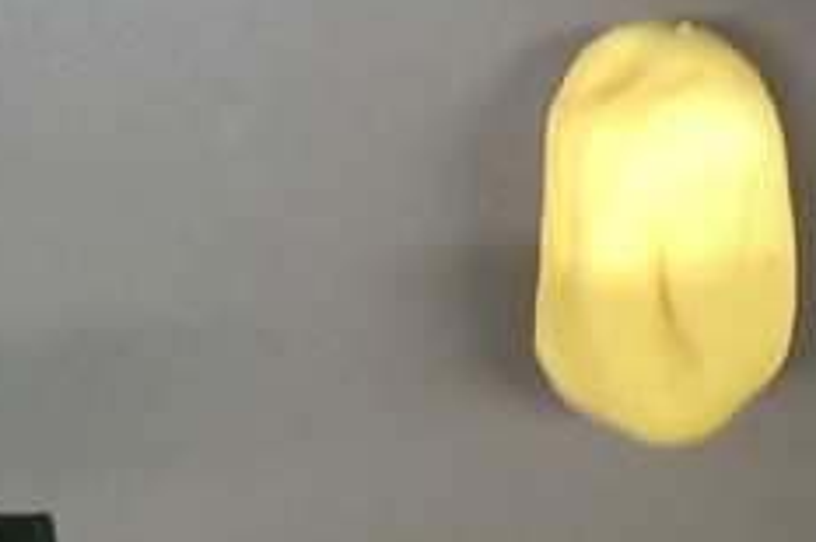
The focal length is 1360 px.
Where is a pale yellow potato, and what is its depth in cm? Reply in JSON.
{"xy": [663, 271], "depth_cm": 27.8}
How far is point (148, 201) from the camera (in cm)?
32.2
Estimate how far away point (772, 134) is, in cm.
28.1
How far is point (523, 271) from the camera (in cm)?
32.1
